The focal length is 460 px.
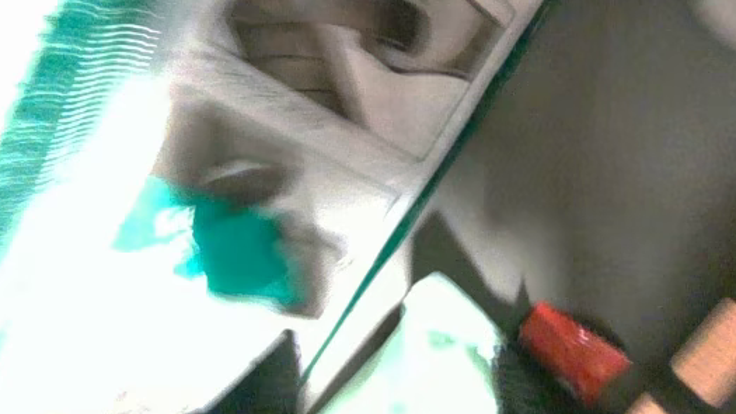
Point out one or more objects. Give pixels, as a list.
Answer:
- pale white-green packet (428, 358)

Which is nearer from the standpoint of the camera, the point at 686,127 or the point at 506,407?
the point at 506,407

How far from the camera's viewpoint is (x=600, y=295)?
13.6cm

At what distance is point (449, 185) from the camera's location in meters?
0.121

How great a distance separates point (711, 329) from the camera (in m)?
0.131

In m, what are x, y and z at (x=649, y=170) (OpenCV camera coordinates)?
(0.080, -0.010, 0.124)

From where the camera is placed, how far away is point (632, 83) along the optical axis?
0.377ft

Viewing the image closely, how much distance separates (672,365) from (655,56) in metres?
0.093

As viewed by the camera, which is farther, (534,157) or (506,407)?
(534,157)

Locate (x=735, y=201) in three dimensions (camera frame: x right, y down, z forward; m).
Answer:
(0.110, -0.002, 0.129)

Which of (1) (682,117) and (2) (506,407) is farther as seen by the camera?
(1) (682,117)

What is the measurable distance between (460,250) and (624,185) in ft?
0.166

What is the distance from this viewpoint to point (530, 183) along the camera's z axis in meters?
0.122

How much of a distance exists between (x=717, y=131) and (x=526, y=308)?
7.4 cm

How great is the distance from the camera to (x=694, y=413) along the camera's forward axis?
12.5cm

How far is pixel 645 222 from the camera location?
12.9 cm

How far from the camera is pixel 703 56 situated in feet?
0.375

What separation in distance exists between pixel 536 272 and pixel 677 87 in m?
0.064
